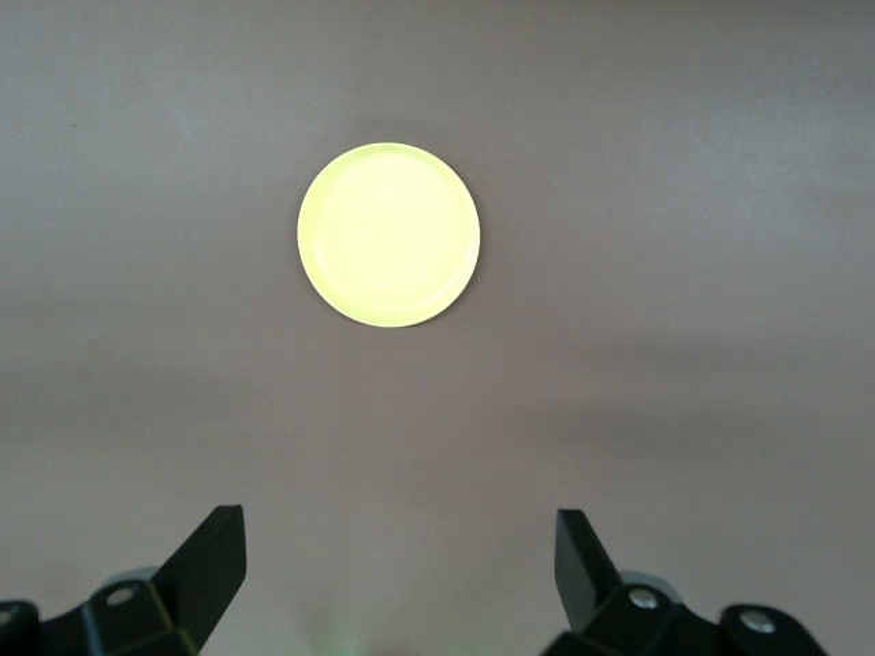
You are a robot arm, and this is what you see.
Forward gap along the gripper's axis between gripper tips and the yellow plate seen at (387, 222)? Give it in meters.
0.404
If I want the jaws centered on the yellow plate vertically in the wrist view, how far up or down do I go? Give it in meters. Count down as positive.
-0.126
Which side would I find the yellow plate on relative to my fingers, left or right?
left
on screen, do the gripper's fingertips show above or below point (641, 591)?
above
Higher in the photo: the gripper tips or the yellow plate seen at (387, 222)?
the yellow plate seen at (387, 222)
